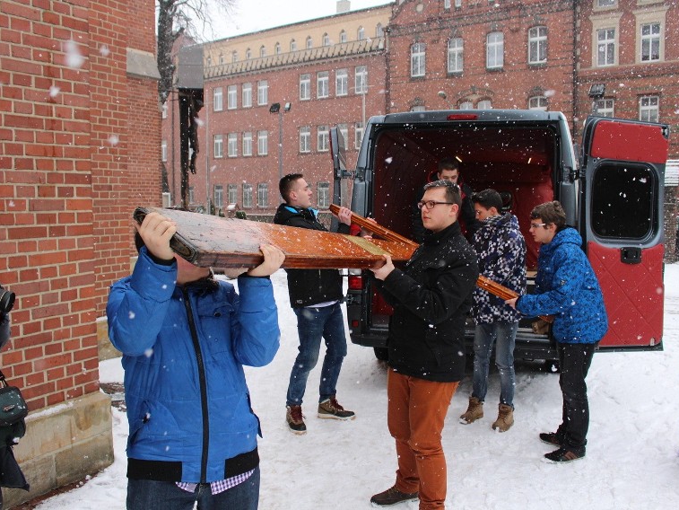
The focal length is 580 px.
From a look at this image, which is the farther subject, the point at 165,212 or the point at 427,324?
the point at 427,324

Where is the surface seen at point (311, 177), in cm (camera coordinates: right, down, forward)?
(-187, -522, 3931)

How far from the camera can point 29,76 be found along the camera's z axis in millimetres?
3301

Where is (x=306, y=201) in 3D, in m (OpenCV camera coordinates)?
(-0.26, -0.42, 4.61)

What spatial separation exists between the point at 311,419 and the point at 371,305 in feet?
4.22

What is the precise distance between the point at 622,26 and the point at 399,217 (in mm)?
29265

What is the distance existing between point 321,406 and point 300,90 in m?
37.9

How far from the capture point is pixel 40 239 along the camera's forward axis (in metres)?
3.38

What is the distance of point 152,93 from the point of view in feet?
28.9

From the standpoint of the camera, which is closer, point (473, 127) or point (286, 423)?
point (286, 423)

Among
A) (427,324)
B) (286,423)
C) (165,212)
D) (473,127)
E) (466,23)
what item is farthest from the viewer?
(466,23)

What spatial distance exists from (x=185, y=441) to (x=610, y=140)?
439cm

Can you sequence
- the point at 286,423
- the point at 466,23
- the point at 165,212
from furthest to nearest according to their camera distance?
the point at 466,23 → the point at 286,423 → the point at 165,212

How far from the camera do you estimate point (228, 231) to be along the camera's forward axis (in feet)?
6.65

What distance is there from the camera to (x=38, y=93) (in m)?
3.36

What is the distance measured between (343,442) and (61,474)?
1.93 meters

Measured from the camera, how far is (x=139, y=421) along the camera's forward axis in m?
1.94

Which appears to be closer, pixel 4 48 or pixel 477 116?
pixel 4 48

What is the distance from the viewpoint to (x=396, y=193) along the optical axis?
6.83 metres

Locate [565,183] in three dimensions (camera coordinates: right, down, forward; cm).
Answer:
(195, -61, 504)

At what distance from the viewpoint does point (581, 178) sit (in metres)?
5.05

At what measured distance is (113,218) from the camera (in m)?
6.47

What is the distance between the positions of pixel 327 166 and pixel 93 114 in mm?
32829
